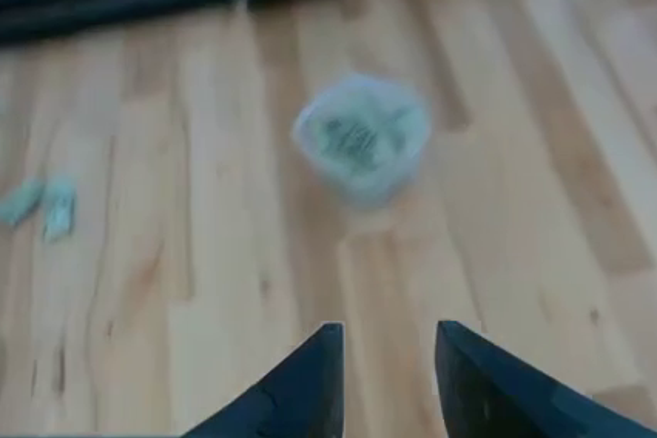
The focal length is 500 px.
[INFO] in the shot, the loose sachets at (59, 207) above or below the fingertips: above
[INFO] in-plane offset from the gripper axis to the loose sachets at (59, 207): left 10.0 inches, down 1.8 inches
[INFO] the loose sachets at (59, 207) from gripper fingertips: 15.9 inches
